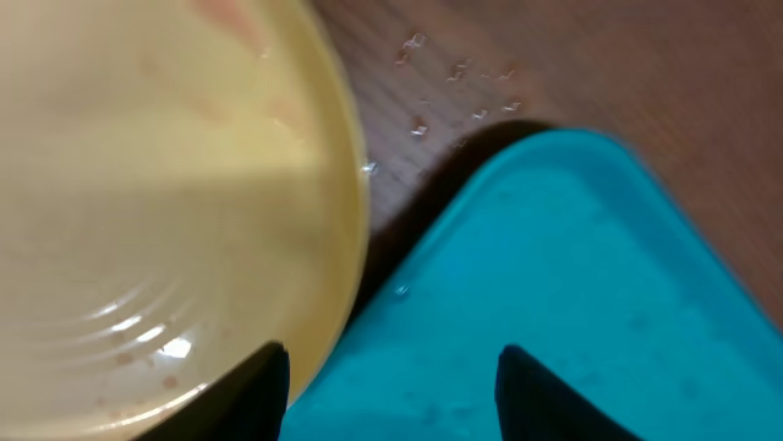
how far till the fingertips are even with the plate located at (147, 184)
Close to 4.2 centimeters.

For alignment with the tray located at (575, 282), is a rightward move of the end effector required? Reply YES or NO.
YES

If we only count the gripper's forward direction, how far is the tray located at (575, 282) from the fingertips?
Roughly 7.4 centimeters ahead of the tips.

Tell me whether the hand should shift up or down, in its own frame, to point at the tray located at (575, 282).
Shift down.

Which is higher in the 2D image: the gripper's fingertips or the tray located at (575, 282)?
The tray located at (575, 282) is higher in the 2D image.

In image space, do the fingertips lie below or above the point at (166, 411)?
In the photo, the fingertips are above the point at (166, 411).

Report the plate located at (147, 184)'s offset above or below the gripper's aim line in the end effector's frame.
It's 2.9 centimeters up.

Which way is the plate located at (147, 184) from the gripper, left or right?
Looks like left.

